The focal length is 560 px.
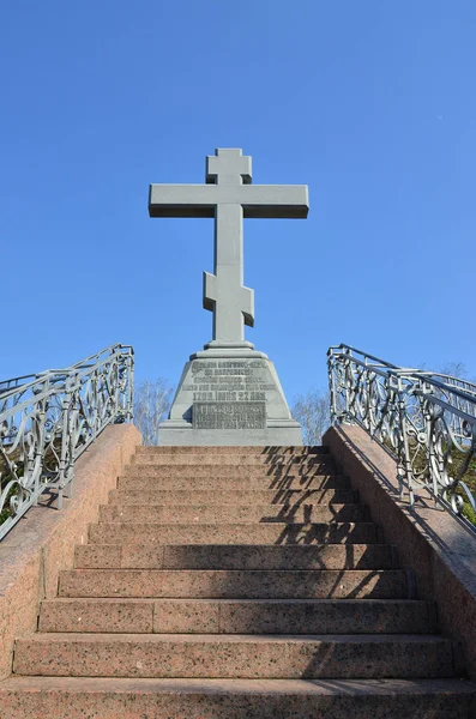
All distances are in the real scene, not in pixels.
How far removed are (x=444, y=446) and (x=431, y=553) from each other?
3.43 feet

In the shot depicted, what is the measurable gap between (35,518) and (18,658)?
1.11 meters

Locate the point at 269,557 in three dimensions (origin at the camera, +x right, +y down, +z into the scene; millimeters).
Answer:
(242, 1539, 4355)

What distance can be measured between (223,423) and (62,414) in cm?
342

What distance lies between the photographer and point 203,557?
14.4ft

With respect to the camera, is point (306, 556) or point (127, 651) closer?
point (127, 651)

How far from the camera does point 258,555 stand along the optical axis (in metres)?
4.36

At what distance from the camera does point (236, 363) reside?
28.4 feet

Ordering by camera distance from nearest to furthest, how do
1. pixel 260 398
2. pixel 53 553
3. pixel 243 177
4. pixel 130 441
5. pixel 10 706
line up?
pixel 10 706 → pixel 53 553 → pixel 130 441 → pixel 260 398 → pixel 243 177

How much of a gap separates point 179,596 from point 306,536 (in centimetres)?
124

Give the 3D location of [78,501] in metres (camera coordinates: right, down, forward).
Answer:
(-1.33, 1.18, 4.67)

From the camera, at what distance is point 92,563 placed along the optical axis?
14.6 feet

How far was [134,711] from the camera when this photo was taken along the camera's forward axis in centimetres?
294

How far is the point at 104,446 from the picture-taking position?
609 centimetres

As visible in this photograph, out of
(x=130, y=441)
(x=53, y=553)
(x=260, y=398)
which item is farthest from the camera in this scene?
(x=260, y=398)

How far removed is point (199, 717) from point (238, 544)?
1637mm

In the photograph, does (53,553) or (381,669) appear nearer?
(381,669)

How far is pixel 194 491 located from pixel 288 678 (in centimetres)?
247

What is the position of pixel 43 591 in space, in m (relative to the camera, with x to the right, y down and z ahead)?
(-1.33, 1.59, 3.84)

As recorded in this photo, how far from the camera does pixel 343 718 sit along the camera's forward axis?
115 inches

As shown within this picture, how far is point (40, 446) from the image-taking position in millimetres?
4477

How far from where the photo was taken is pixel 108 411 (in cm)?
725

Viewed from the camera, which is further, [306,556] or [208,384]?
[208,384]
